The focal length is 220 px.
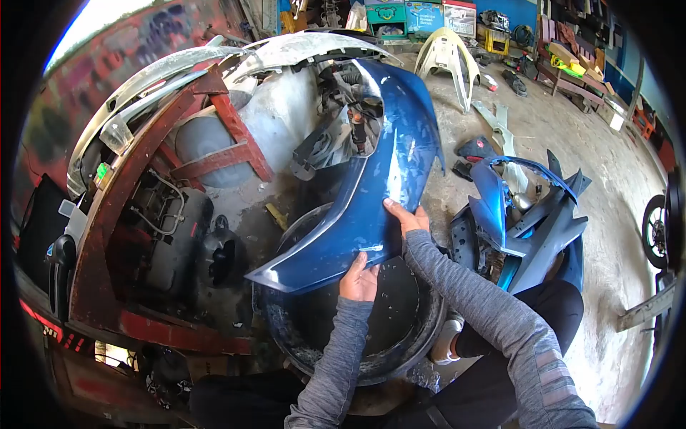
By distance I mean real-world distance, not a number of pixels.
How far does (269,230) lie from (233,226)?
0.195 metres

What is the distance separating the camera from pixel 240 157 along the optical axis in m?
0.828

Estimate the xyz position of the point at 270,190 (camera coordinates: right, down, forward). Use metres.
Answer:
(-0.372, -0.150, 1.017)

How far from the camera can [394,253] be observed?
44.5 cm

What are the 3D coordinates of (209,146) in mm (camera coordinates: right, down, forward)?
(-656, -359, 861)

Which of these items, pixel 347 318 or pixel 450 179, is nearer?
pixel 347 318

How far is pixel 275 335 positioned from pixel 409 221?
0.416m

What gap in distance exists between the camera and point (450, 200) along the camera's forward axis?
2.743ft

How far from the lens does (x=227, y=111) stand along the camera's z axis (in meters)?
0.636

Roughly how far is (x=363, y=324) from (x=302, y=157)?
580 mm

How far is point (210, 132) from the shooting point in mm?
792

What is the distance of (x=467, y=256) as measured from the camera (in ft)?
2.250

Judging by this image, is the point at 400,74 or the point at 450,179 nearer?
the point at 400,74

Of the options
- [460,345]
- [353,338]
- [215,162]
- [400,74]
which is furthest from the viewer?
[215,162]

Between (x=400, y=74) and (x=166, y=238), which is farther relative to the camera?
(x=166, y=238)

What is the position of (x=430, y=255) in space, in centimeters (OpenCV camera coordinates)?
(13.8, 5.6, 34.2)

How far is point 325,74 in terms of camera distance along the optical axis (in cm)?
127.1

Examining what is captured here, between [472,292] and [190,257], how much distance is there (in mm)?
916

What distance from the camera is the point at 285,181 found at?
40.11 inches

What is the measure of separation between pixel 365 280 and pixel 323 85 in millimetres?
1360

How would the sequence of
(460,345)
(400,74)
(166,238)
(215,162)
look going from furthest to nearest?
(215,162)
(166,238)
(460,345)
(400,74)

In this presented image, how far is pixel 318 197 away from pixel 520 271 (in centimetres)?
73.4

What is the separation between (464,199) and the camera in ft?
2.717
